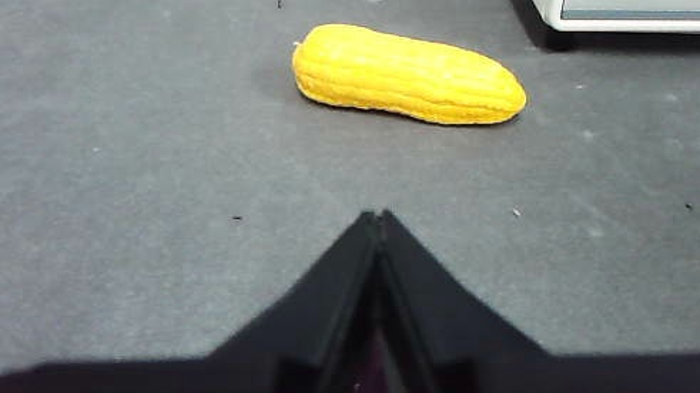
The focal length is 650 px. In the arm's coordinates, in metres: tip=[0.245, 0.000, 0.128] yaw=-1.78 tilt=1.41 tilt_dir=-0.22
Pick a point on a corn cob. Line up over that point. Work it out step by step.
Corn cob: pixel (407, 74)
Going straight down, the gripper lands: below the image
Offset right in the image ≈ 0.019 m
Offset up in the image ≈ 0.225 m
Image right, in the arm's axes = (cos(yaw), sin(yaw)) = (cos(-1.78), sin(-1.78)) = (-0.208, -0.978)
Image up, in the arm's axes = (-sin(yaw), cos(yaw)) = (0.978, -0.208)
Move = offset right * image right + offset up * image up = 0.019 * (-0.208, -0.978) + 0.225 * (0.978, -0.208) = (0.216, -0.065) m
New position = tip + move = (0.245, 0.000) + (0.216, -0.065) = (0.461, -0.065) m
Length of the move = sqrt(0.216^2 + (-0.065)^2) = 0.226 m
Lined up before moving (within 0.02 m)? 0.226 >= 0.02, so no
